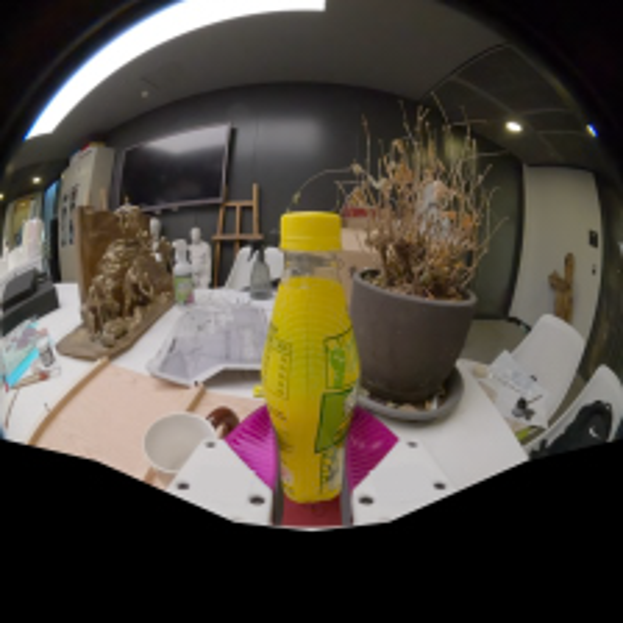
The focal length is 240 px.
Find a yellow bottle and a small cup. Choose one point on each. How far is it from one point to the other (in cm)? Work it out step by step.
Yellow bottle: pixel (310, 365), depth ~ 10.2 cm
Small cup: pixel (171, 443), depth ~ 21.2 cm
Gap in the image plane ~ 20.7 cm
Depth gap = 21.2 - 10.2 = 11.0 cm
Total distance = sqrt(gap in the image plane**2 + depth gap**2) = sqrt(20.7**2 + 11.0**2) = 23.4 cm
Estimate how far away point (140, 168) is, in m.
1.86
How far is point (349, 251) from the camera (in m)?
0.66
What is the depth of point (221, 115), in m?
1.80
